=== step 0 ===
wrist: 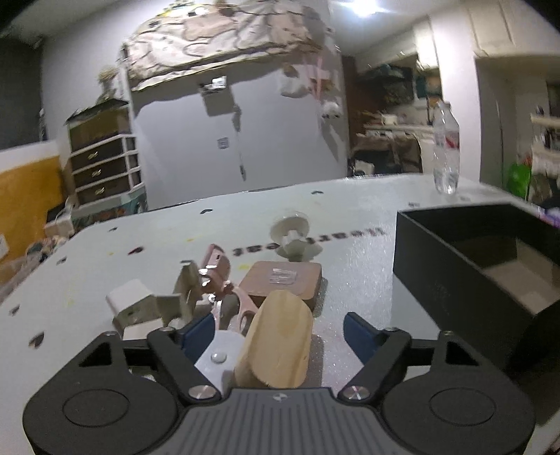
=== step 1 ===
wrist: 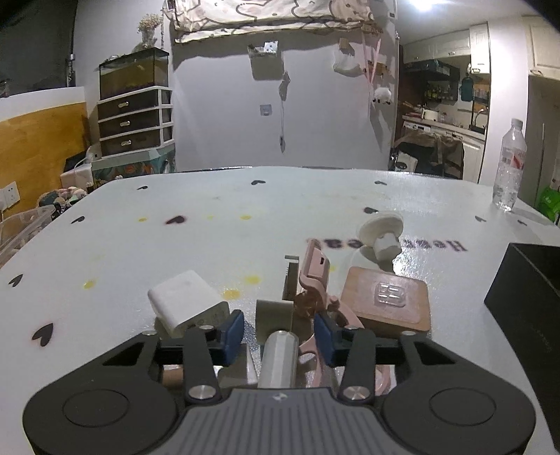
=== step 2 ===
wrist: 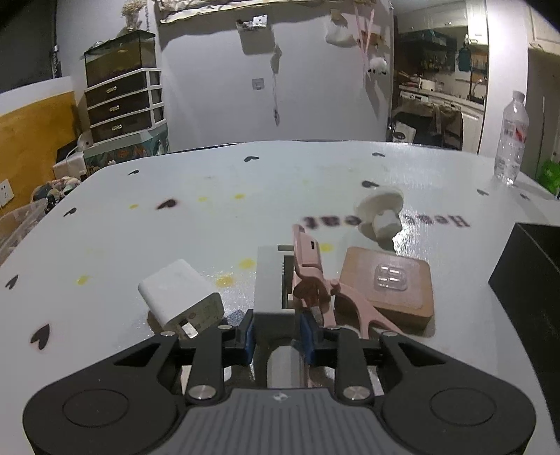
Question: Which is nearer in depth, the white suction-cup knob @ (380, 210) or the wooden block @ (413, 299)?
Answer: The wooden block

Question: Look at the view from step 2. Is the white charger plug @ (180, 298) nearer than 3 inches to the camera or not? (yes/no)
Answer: No

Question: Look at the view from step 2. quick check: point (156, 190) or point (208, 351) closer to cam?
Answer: Point (208, 351)

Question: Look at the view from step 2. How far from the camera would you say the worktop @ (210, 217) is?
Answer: 11.7 inches

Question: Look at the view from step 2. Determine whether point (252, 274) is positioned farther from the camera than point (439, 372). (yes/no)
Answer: Yes

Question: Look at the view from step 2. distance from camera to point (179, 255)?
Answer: 9.6 inches

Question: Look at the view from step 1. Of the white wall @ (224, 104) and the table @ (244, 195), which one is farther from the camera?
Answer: The white wall

